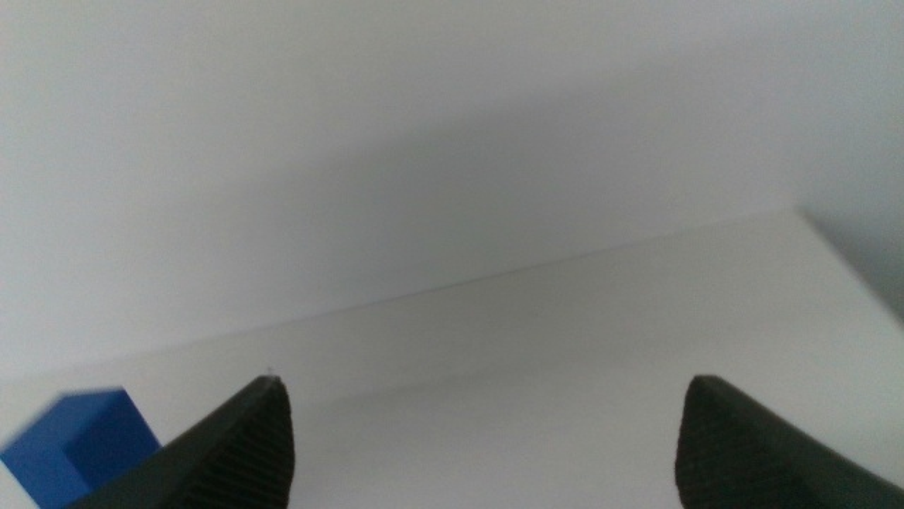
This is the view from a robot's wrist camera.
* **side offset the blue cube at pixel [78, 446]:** 21 cm left
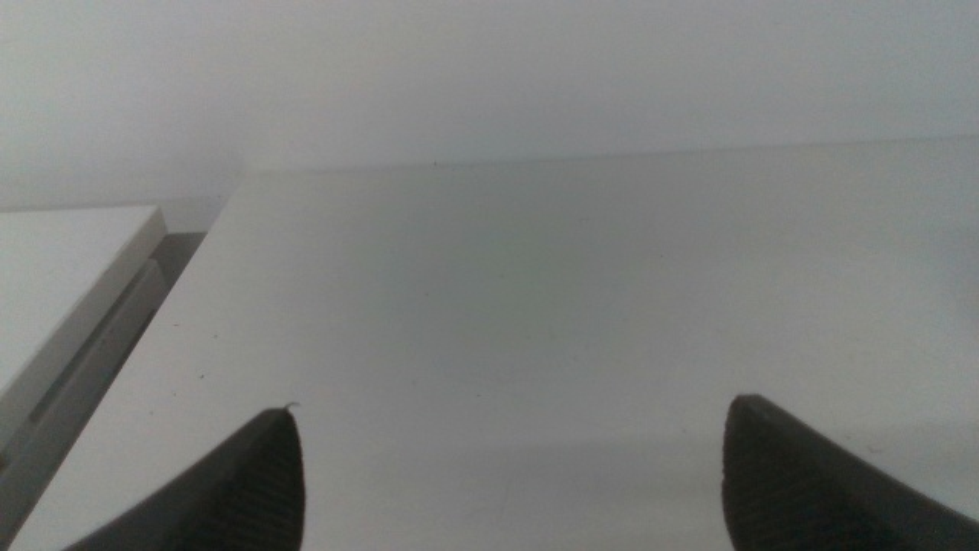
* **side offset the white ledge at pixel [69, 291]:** 28 cm left
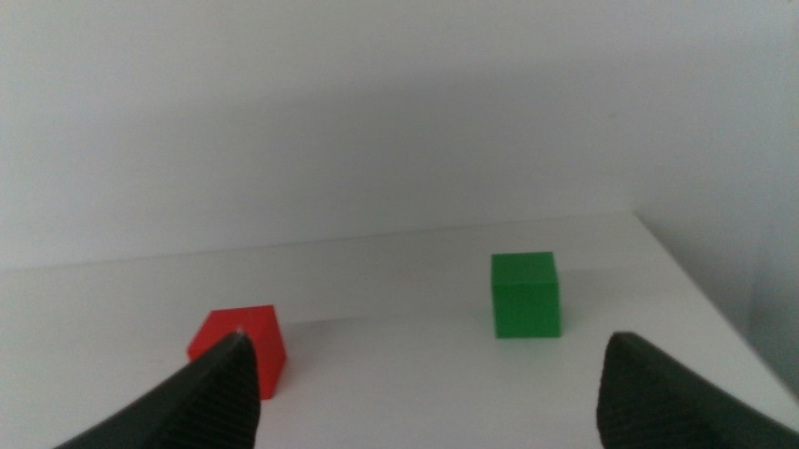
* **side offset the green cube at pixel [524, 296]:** 9 cm right
